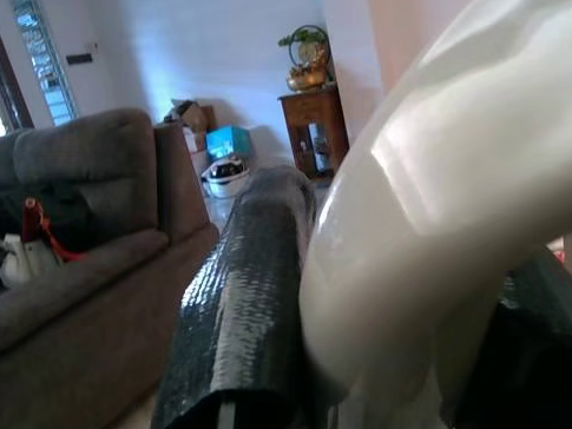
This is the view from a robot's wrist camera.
How far into the scene is the surface at x=495, y=218, counting from the camera? Tell me briefly.
=> Roughly 65mm.
how far away is the surface at x=452, y=263 from the camera in this shot
Tell me briefly.
=> 70mm.
How far does the camera sit from the surface at x=554, y=7? Tell me briefly.
=> That's 61mm.
Compute the depth of the surface at x=458, y=257 in camera coordinates. Tell me briefly.
=> 69mm or so.
Give me the direct distance from the surface at x=452, y=263 to the surface at x=477, y=79. Tell me briefly.
=> Roughly 27mm.
